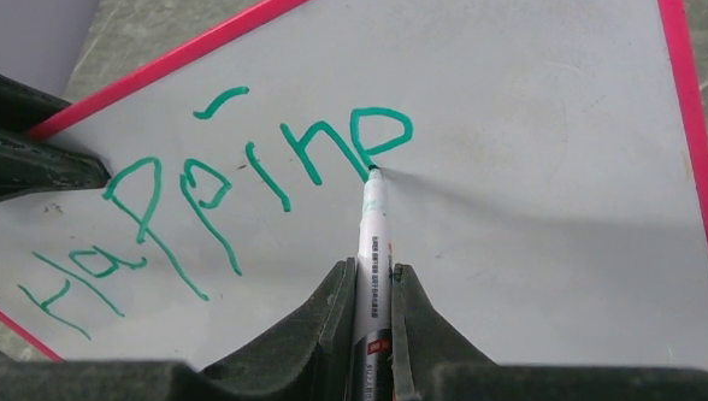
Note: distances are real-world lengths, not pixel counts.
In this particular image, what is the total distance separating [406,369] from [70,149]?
0.185m

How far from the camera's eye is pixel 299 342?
0.293 feet

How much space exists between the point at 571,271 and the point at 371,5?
0.403 ft

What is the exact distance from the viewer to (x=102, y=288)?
10.38 inches

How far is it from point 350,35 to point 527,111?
0.194ft

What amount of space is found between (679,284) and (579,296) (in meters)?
0.037

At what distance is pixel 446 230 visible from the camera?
0.195 metres

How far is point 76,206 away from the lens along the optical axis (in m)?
0.231

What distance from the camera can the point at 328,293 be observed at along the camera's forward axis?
118 millimetres

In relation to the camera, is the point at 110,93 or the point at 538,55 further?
the point at 110,93

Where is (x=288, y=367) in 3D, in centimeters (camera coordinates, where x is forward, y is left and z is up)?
(7.7, 0.9, -2.5)

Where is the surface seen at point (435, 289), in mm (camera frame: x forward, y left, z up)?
(214, -34, -37)

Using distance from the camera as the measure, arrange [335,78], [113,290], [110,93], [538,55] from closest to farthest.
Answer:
[538,55]
[335,78]
[110,93]
[113,290]

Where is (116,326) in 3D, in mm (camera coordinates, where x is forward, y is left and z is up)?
(283, 124, -66)

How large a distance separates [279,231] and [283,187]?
24 millimetres

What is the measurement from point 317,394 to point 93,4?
2.602 ft

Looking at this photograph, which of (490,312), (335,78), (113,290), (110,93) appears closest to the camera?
(335,78)

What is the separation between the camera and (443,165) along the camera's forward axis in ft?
0.587

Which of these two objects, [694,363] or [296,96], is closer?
[296,96]

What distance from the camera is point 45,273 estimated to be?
0.266 meters

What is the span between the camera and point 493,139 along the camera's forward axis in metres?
0.168

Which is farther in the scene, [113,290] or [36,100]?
[113,290]

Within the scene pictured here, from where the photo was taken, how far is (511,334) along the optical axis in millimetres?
217
